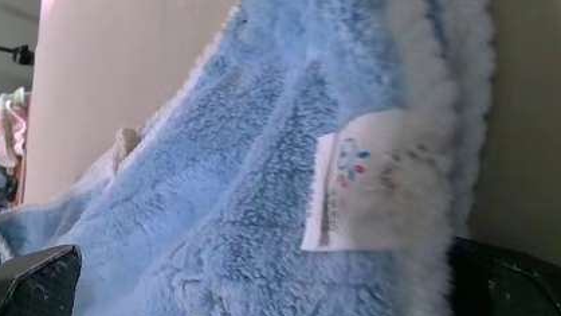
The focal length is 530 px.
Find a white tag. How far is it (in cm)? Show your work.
Pixel: (349, 213)
Endpoints: (350, 249), (354, 120)
Apparent span = √((354 − 350)² + (249 − 120)²) = 129 px
Real span ≈ 2.2 cm
Distance = focal length × real span ÷ apparent span = 530 × 2.2 ÷ 129 = 9.0 cm
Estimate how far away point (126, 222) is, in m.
0.199
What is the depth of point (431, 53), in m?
0.089
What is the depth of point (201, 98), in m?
0.154
